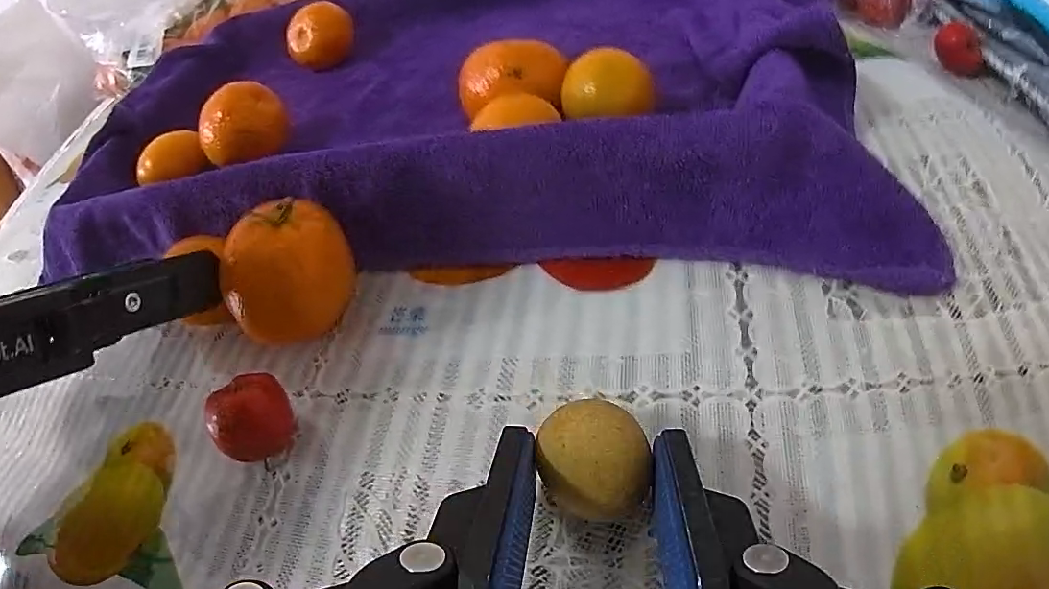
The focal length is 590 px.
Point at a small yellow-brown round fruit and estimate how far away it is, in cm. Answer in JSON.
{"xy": [590, 446], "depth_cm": 11.0}
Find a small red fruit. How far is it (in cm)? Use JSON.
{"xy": [249, 415], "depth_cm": 12.8}
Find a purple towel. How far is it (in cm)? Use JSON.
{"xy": [750, 164], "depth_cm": 15.1}
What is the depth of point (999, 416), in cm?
12.1
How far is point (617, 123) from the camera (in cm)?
15.5
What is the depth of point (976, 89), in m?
0.219
